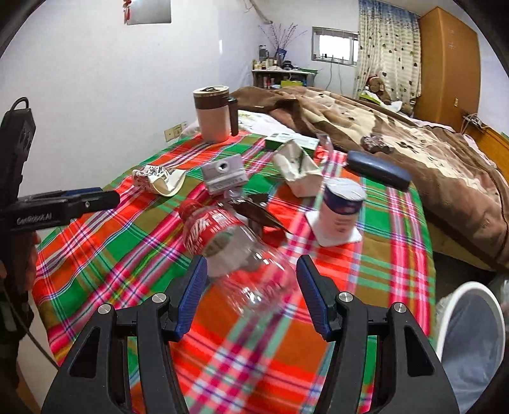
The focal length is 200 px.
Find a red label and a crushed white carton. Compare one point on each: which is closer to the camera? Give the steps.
Red label: pixel (213, 224), depth ≈ 16.4 cm
Crushed white carton: pixel (299, 171), depth ≈ 26.8 cm
Comparison: 16.4 < 26.8
Closer to the camera: red label
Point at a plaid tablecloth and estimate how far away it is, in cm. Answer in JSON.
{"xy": [105, 255], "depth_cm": 20.2}
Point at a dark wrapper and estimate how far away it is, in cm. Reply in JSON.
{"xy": [258, 211], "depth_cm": 20.2}
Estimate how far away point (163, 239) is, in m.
0.225
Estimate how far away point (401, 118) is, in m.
1.125
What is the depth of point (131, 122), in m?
1.004
